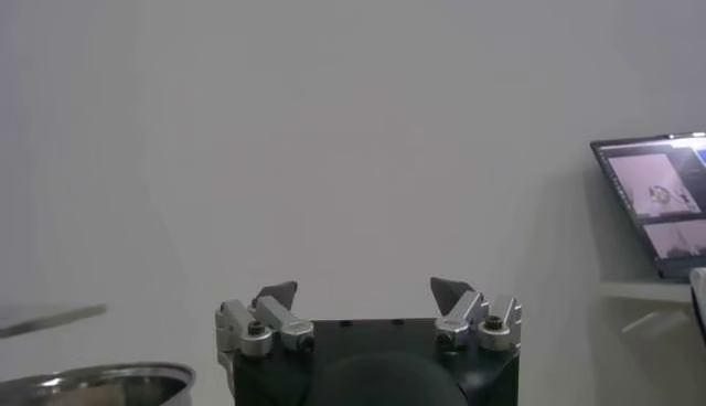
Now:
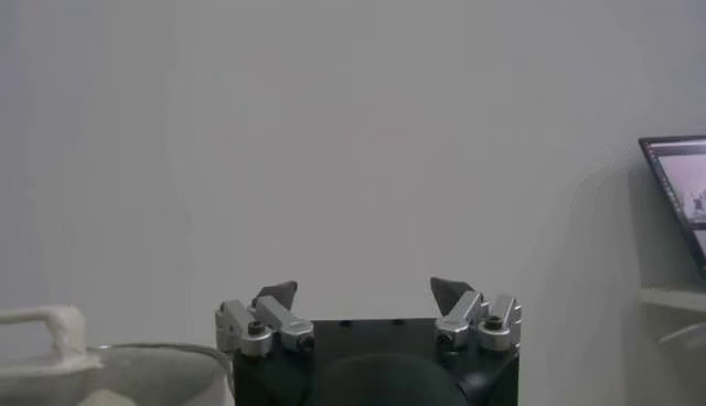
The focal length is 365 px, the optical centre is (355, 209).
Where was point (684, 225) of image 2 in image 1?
[634, 221]
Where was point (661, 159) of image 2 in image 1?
[611, 160]
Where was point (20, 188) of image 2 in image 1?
out of view
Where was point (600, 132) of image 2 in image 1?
[555, 137]
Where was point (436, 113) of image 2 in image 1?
[400, 123]
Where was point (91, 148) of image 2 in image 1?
[48, 168]
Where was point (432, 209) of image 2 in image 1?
[402, 216]
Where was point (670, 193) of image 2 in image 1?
[620, 192]
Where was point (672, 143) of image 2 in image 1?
[619, 146]
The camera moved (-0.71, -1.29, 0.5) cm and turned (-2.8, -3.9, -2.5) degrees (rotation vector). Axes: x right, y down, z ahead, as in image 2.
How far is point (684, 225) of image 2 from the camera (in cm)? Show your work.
Same point in image 1: (634, 221)
Lens distortion: small
With the camera's turn undone = (634, 221) rotated by (2.8, 3.9, 2.5) degrees = (675, 217)
Disparity in x = 675 − 684 = -9 px, too small to triangulate
Depth ≈ 52.3 cm
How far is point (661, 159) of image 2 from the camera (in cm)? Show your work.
Same point in image 1: (611, 160)
Lens distortion: small
With the camera's turn undone = (611, 160) rotated by (2.8, 3.9, 2.5) degrees = (655, 151)
Disparity in y = 151 − 159 = -8 px, too small to triangulate
Depth ≈ 56.6 cm
